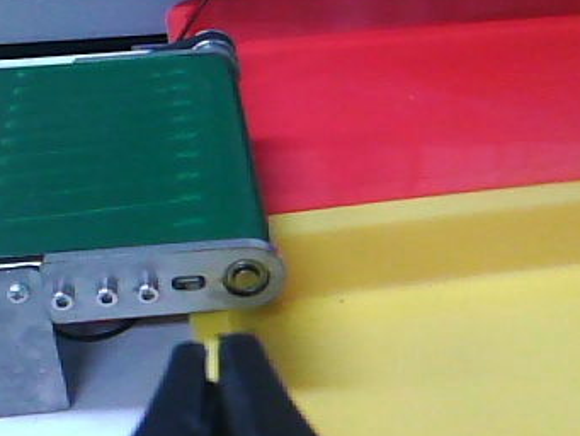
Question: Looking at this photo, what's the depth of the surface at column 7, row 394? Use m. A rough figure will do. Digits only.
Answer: 0.30

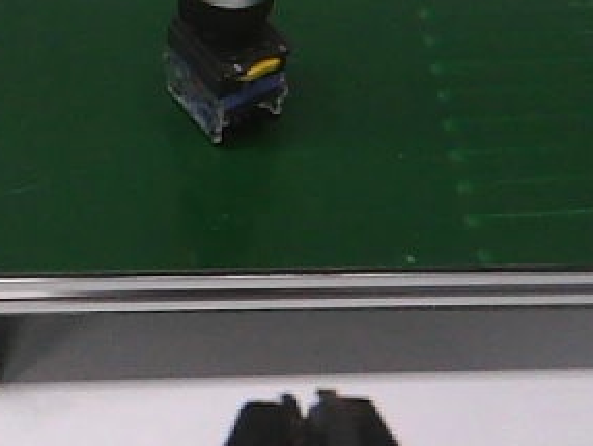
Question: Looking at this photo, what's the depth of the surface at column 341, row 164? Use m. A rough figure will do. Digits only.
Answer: 0.36

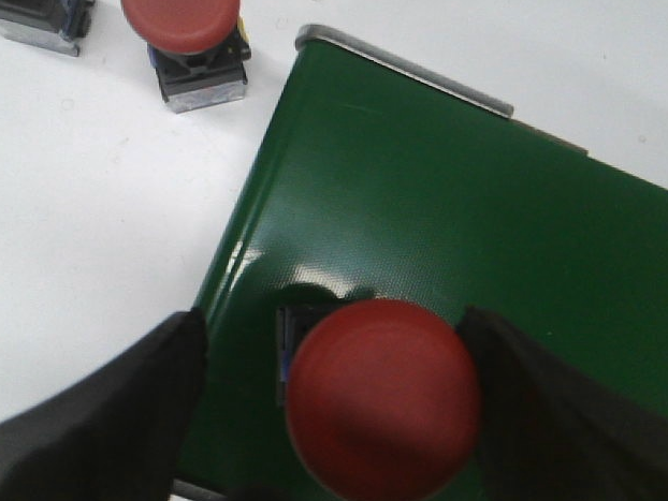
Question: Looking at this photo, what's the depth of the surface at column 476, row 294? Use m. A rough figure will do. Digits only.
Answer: 0.18

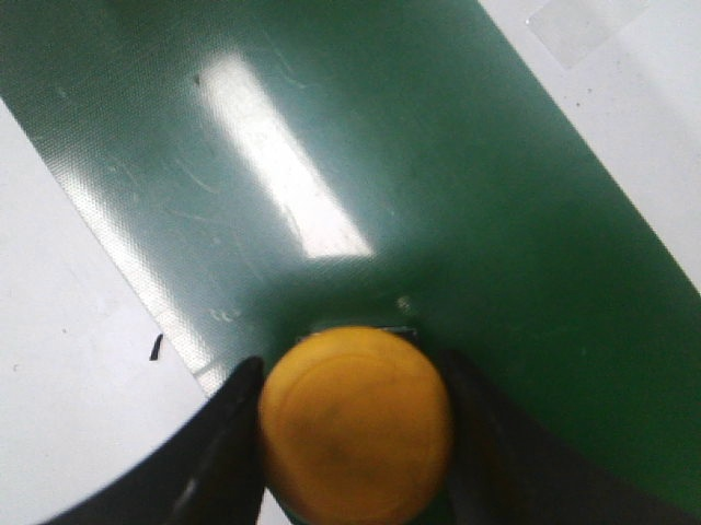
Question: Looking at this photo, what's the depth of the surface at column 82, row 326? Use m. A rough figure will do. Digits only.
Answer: 0.25

